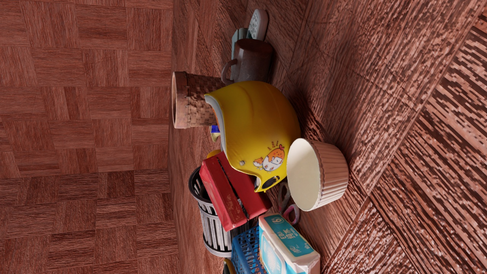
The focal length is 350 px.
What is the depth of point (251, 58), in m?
0.76
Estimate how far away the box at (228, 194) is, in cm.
75.8
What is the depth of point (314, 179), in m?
0.53
